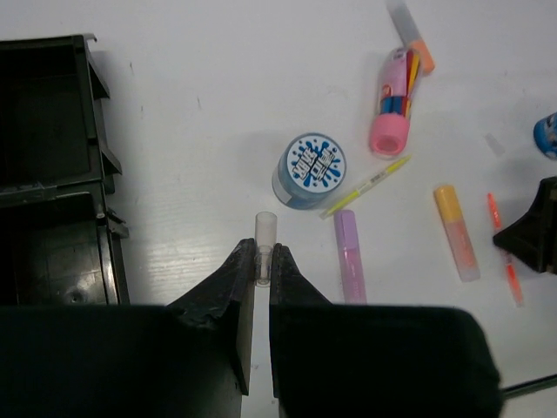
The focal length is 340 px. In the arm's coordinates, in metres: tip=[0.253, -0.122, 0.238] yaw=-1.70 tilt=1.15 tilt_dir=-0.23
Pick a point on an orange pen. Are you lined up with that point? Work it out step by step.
Orange pen: at (511, 274)
Where the gripper would land if it went straight down: (230, 279)
Gap right in the picture ≈ 0.347 m
Gap up in the picture ≈ 0.011 m
Picture right, in the arm's axes = (cos(yaw), sin(yaw)) = (cos(-1.70), sin(-1.70)) = (-0.129, -0.992)
Picture up, in the arm's axes = (-sin(yaw), cos(yaw)) = (0.992, -0.129)
Move = gap right × picture right + gap up × picture up = 0.347 × (-0.129, -0.992) + 0.011 × (0.992, -0.129) = (-0.034, -0.346) m
Target = tip + move = (0.253, -0.122) + (-0.034, -0.346) = (0.219, -0.468) m
Length of the move = √((-0.034)² + (-0.346)²) = 0.348 m
Lined up (within 0.02 m)? 0.348 ≥ 0.02, so no
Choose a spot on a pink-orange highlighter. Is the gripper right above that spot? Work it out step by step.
Pink-orange highlighter: at (446, 193)
Where the gripper would land if it went straight down: (230, 279)
Gap right in the picture ≈ 0.253 m
Gap up in the picture ≈ 0.104 m
Picture right, in the arm's axes = (cos(yaw), sin(yaw)) = (cos(-1.70), sin(-1.70)) = (-0.129, -0.992)
Picture up, in the arm's axes = (-sin(yaw), cos(yaw)) = (0.992, -0.129)
Move = gap right × picture right + gap up × picture up = 0.253 × (-0.129, -0.992) + 0.104 × (0.992, -0.129) = (0.071, -0.264) m
Target = tip + move = (0.253, -0.122) + (0.071, -0.264) = (0.324, -0.386) m
Length of the move = √(0.071² + (-0.264)²) = 0.273 m
Lined up (within 0.02 m)? 0.273 ≥ 0.02, so no
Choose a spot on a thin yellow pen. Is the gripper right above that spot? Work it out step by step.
Thin yellow pen: at (378, 178)
Where the gripper would land if it went straight down: (230, 279)
Gap right in the picture ≈ 0.169 m
Gap up in the picture ≈ 0.121 m
Picture right, in the arm's axes = (cos(yaw), sin(yaw)) = (cos(-1.70), sin(-1.70)) = (-0.129, -0.992)
Picture up, in the arm's axes = (-sin(yaw), cos(yaw)) = (0.992, -0.129)
Move = gap right × picture right + gap up × picture up = 0.169 × (-0.129, -0.992) + 0.121 × (0.992, -0.129) = (0.098, -0.183) m
Target = tip + move = (0.253, -0.122) + (0.098, -0.183) = (0.351, -0.305) m
Length of the move = √(0.098² + (-0.183)²) = 0.208 m
Lined up (within 0.02 m)? 0.208 ≥ 0.02, so no
